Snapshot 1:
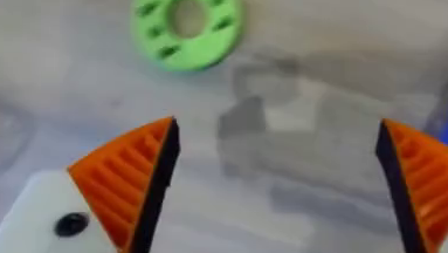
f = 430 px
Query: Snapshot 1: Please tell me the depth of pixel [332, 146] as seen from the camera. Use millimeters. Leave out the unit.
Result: 376
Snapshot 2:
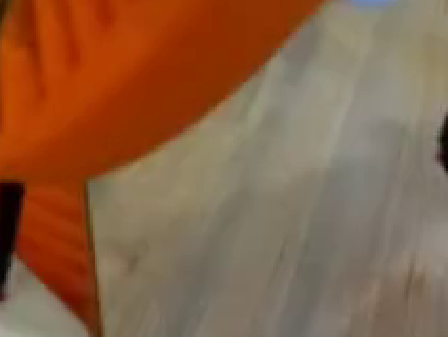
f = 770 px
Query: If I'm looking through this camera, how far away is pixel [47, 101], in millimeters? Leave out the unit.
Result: 114
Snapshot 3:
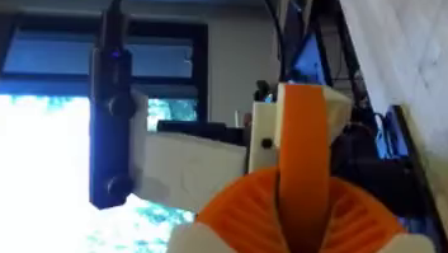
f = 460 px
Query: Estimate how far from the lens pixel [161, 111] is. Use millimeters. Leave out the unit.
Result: 3147
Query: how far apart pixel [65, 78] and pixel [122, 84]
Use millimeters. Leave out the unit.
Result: 3057
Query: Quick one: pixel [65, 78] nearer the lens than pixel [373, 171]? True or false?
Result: False.
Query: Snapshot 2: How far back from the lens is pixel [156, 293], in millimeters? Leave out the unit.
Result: 363
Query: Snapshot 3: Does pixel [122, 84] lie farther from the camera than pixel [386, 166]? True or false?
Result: False.
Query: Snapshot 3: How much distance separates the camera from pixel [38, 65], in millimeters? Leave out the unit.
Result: 3287
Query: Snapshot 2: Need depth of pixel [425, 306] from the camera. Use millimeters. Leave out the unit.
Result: 401
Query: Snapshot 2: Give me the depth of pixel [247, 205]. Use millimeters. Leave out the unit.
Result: 421
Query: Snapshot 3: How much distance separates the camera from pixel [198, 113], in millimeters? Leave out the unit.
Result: 3116
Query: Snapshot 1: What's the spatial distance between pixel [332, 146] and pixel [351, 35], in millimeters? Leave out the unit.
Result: 99
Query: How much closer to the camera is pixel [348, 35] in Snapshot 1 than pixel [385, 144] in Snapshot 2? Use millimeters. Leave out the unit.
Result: 130
